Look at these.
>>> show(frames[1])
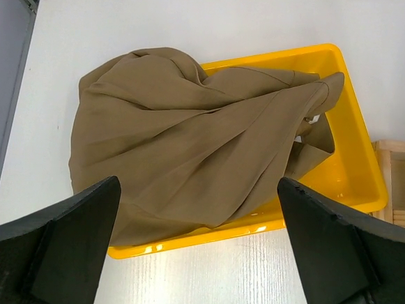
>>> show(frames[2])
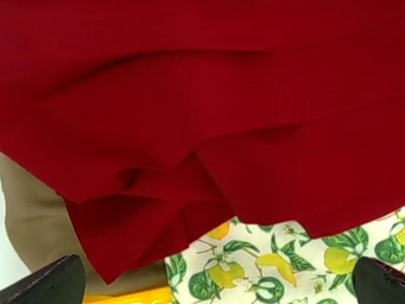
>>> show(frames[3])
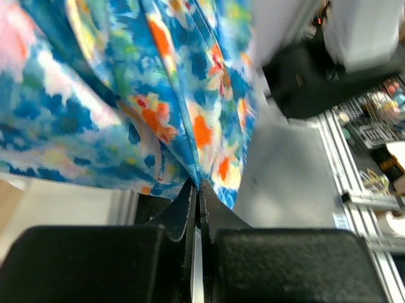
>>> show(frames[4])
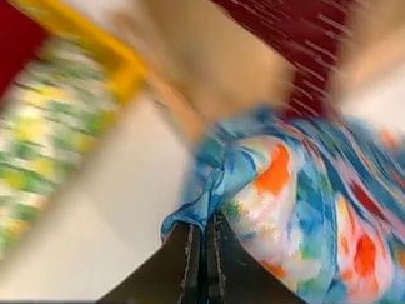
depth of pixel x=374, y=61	481 millimetres.
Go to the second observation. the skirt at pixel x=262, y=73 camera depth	257 millimetres.
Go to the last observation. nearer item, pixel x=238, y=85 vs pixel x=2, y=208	Pixel x=2, y=208.
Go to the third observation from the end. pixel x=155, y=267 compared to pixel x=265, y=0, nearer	Pixel x=265, y=0.
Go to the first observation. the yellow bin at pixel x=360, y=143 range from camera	373 millimetres.
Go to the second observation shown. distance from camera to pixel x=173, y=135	261 millimetres.
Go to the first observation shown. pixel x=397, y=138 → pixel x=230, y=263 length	329 millimetres.
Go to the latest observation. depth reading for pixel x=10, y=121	437 millimetres.
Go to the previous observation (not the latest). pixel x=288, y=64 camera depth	300 millimetres.
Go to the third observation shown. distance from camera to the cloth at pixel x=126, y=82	117 millimetres.
